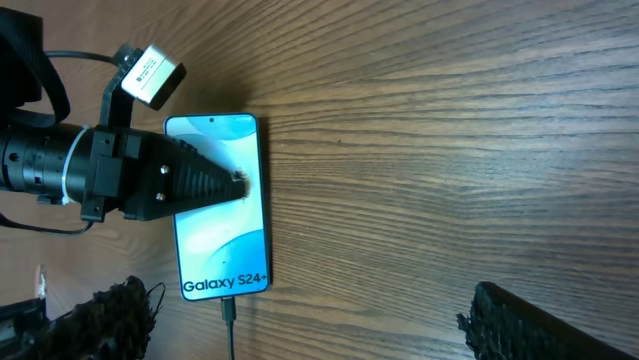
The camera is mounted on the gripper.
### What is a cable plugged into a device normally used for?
It is normally used for charging or transferring data.

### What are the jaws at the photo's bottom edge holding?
Nothing visible

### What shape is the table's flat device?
It is a rectangle with slightly rounded corners.

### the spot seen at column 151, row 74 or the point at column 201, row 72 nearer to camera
the spot seen at column 151, row 74

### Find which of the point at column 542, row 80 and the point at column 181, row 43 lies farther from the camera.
the point at column 181, row 43

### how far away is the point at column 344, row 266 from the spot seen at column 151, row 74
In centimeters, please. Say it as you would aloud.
twenty centimetres

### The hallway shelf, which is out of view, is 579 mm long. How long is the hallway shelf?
579 mm

